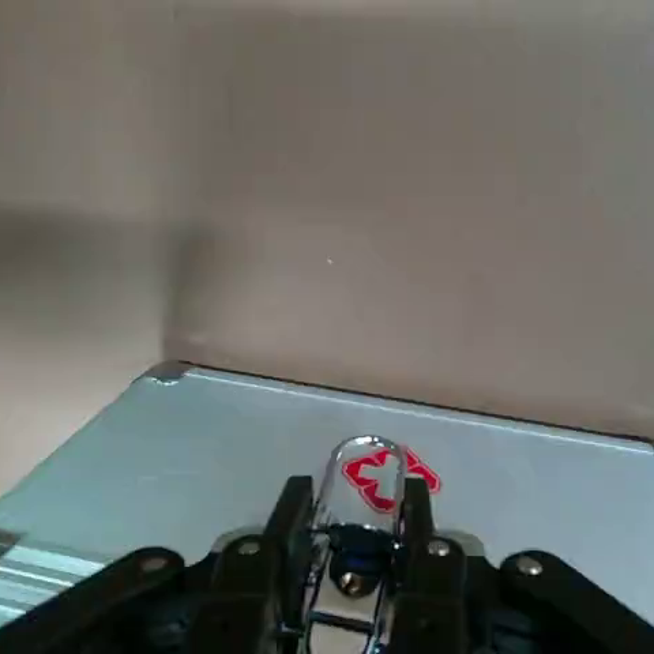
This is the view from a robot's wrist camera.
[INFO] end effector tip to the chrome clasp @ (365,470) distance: 2.3 cm
